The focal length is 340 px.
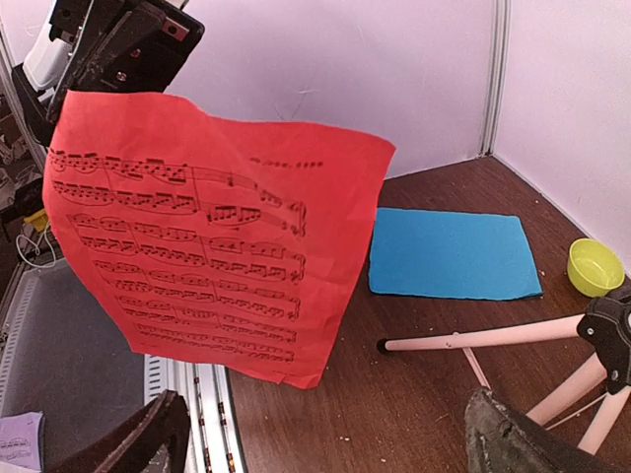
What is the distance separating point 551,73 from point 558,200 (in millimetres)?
282

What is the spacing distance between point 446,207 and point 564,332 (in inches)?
19.49

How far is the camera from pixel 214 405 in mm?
386

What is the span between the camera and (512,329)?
215 mm

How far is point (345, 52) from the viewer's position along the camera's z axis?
22.91 inches

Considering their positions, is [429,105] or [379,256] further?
[429,105]

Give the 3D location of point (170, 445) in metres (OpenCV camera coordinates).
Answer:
(-0.045, 0.063, 0.079)

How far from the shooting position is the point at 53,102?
0.379 feet

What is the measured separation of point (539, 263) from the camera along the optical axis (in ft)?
1.642

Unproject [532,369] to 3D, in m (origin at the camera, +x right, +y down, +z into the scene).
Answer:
(0.291, 0.185, 0.368)

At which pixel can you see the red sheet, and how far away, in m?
(208,237), 0.167 m

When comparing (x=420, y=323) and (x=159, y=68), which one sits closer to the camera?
(x=159, y=68)

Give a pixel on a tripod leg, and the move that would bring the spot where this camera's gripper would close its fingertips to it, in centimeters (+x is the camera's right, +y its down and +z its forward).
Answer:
[473, 340], offset (12.7, 3.5, 16.0)

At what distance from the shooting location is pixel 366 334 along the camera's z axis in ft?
1.478

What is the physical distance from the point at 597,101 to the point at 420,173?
42.8 cm

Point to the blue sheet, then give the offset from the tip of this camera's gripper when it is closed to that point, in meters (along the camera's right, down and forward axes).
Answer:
(454, 254), offset (0.226, -0.019, 0.448)

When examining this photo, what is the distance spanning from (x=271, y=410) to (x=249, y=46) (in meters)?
0.585

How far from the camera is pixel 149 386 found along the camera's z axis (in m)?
0.405

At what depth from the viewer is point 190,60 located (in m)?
0.515
